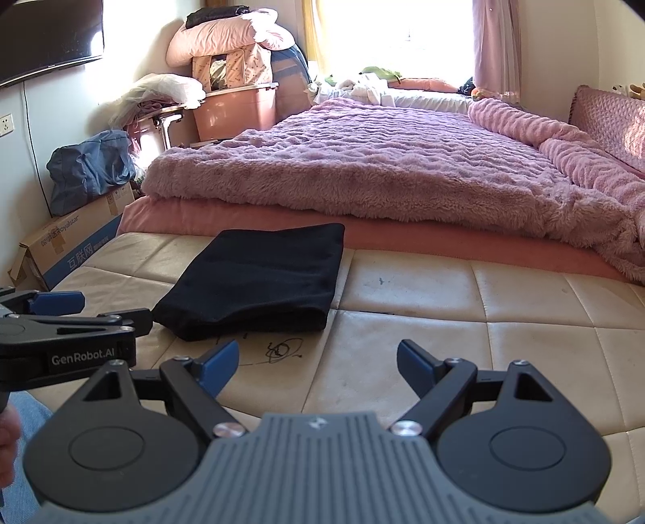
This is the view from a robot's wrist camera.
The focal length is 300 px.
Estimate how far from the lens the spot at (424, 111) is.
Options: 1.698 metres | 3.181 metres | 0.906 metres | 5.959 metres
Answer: 1.698 metres
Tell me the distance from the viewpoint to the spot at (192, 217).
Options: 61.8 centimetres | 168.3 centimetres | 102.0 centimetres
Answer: 61.8 centimetres
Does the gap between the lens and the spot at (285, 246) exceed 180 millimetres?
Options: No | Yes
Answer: Yes
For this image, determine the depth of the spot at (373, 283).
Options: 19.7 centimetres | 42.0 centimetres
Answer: 42.0 centimetres
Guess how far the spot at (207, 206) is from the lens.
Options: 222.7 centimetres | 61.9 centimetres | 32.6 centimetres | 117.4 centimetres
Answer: 61.9 centimetres
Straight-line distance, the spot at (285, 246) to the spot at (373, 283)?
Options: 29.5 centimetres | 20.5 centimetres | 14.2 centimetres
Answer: 14.2 centimetres
